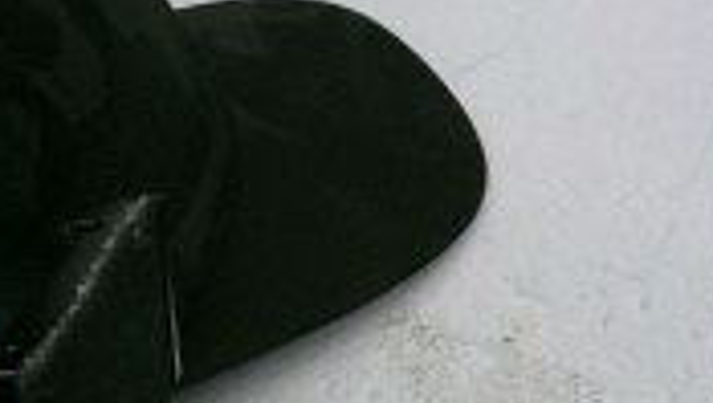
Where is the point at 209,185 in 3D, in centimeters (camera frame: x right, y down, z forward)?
(-3.0, -0.3, 18.2)

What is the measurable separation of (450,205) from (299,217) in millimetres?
38

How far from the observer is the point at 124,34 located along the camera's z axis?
168mm

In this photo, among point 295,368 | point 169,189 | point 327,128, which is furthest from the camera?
point 327,128

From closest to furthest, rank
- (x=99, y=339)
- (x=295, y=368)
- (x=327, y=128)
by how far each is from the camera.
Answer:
(x=99, y=339) < (x=295, y=368) < (x=327, y=128)

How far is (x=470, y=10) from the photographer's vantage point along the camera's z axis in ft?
0.996

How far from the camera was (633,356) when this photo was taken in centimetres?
18.3

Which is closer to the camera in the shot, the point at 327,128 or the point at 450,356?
the point at 450,356

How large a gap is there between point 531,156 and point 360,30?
72mm

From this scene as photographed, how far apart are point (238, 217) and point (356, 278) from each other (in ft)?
0.105

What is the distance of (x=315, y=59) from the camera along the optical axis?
0.261 meters

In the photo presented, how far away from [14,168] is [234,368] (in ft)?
0.200

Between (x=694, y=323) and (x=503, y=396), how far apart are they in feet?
0.150

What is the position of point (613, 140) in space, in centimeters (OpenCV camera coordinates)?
(7.0, -1.7, 24.0)

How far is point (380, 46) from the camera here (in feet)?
0.879

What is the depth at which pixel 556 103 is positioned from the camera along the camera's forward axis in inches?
10.08

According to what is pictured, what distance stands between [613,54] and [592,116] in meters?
0.034

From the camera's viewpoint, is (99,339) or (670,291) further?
(670,291)

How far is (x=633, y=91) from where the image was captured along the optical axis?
10.11 inches

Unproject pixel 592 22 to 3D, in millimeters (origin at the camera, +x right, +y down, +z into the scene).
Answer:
(77, -58, 289)

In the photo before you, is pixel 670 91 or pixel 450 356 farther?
pixel 670 91

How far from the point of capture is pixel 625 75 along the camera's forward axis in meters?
0.263

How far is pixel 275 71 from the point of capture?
25.6 cm
